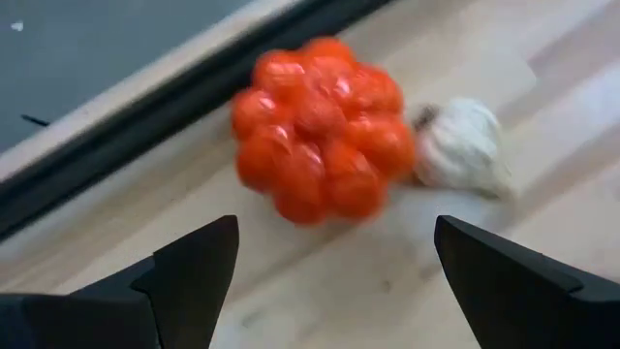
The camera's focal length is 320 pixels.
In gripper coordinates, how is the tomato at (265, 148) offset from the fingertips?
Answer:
left by 2.8 cm, then up by 2.5 cm, then forward by 2.0 cm
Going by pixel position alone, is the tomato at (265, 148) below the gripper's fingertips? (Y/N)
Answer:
N
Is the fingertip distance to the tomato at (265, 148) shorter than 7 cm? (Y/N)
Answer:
Y
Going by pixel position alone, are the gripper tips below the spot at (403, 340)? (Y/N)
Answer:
N
